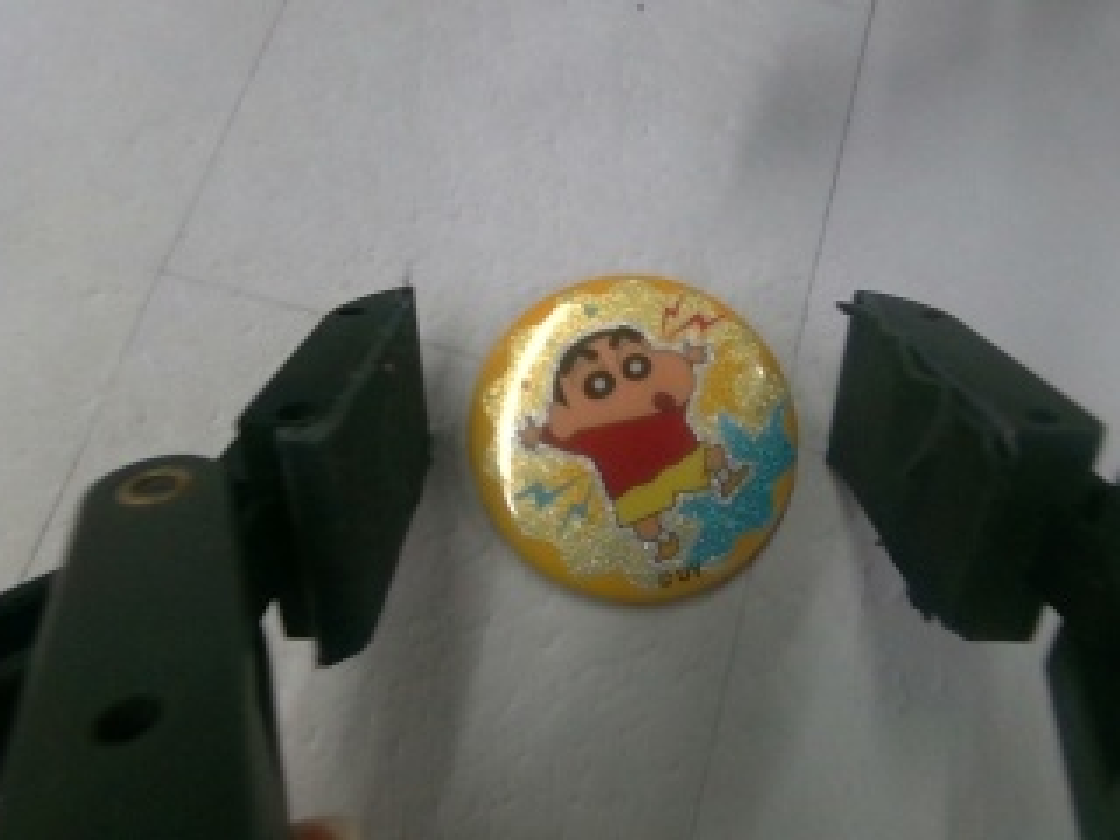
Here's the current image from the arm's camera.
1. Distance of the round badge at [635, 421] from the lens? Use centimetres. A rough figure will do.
About 10cm.
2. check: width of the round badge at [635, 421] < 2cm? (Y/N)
N.
